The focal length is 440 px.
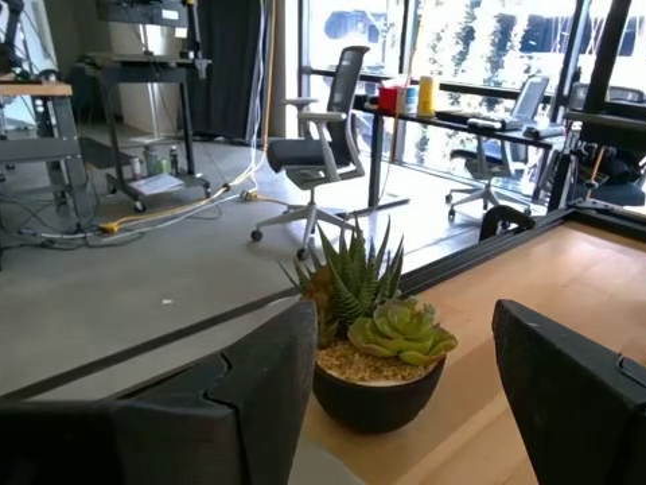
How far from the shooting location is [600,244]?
0.644 metres

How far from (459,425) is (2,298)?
2.441 m

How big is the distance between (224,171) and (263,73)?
1.135 metres

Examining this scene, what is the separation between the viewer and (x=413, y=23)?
3718mm

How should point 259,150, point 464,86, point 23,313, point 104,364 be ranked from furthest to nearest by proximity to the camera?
point 259,150 > point 464,86 > point 23,313 > point 104,364

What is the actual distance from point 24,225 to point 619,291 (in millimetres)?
3317

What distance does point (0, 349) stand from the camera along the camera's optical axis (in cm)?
181.5

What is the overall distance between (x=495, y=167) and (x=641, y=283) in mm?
2596

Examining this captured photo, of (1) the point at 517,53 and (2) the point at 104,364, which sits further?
(1) the point at 517,53

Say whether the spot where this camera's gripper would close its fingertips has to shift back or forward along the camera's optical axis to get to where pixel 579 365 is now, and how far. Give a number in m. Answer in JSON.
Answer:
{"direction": "back", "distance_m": 0.041}

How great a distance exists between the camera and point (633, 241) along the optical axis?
65.3 cm

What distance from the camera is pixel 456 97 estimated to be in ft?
11.764

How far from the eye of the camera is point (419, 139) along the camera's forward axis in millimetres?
3895

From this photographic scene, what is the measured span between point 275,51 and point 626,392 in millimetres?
4796

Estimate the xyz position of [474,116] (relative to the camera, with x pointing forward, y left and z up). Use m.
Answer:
(2.232, -0.800, 0.666)

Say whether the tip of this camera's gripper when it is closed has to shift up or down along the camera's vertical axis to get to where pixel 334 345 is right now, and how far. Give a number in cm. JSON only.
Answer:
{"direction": "down", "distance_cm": 5.3}

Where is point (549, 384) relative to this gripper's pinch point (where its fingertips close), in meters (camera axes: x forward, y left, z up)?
(-0.033, -0.020, -0.006)

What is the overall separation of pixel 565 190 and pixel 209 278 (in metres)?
1.745

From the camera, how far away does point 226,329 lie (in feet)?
6.245

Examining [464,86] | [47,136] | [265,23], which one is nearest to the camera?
[47,136]

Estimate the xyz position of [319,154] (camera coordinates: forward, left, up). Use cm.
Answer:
(225.4, 1.3, 45.2)

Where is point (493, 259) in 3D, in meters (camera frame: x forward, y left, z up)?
(0.584, -0.237, -0.023)

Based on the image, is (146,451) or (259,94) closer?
(146,451)

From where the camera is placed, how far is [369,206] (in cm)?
333.2

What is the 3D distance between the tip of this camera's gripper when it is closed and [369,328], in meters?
0.202

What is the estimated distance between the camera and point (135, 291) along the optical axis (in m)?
2.207

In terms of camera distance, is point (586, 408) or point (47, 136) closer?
point (586, 408)
